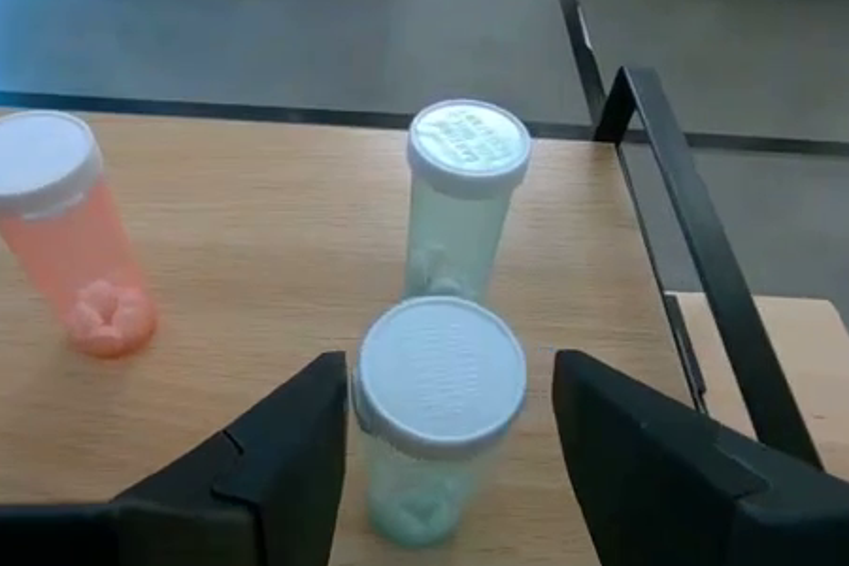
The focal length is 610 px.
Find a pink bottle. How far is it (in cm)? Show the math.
Location: (51, 231)
Edges: (21, 265), (112, 198)
Size in pixels = √((112 − 21)² + (265 − 198)²) = 113 px
Real size ≈ 2.4 cm
Distance = focal length × real size / size in pixels = 610 × 2.4 / 113 = 13.0 cm
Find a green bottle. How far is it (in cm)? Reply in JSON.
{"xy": [429, 425], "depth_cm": 8.8}
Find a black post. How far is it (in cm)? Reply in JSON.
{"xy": [717, 259], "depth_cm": 15.3}
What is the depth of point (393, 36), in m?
2.14
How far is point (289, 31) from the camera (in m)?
2.12
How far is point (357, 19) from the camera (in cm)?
219.6
